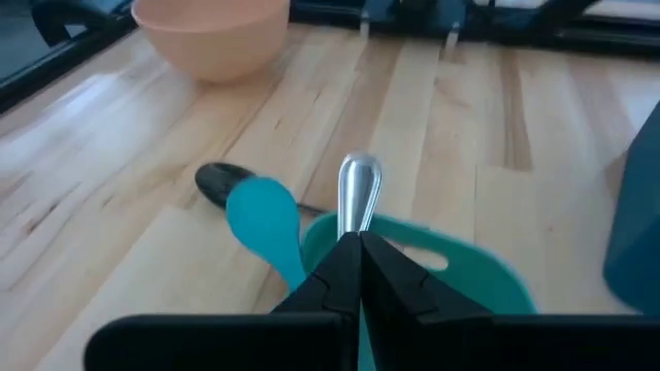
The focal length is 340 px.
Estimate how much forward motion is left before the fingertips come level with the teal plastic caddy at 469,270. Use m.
around 0.040 m
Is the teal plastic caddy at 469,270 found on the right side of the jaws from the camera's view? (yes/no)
yes
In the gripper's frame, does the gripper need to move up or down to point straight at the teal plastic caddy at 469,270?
down
